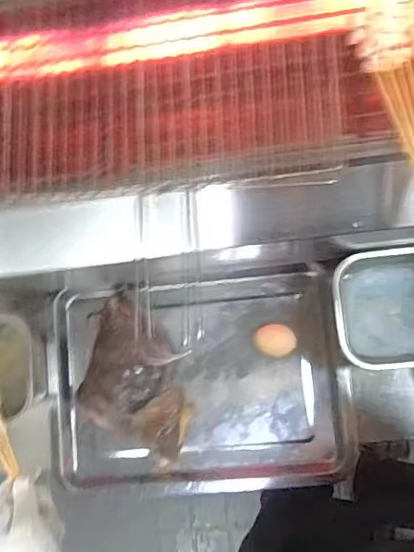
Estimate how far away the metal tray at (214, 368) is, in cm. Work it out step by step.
Endpoints: (54, 381), (346, 381)
Physical span ≈ 38.3 cm
Span in pixels = 346 - 54 = 292 px
Focal length ≈ 540 px
Depth = focal length * physical span / span in pixels = 540 * 38.3 / 292 = 70.8 cm
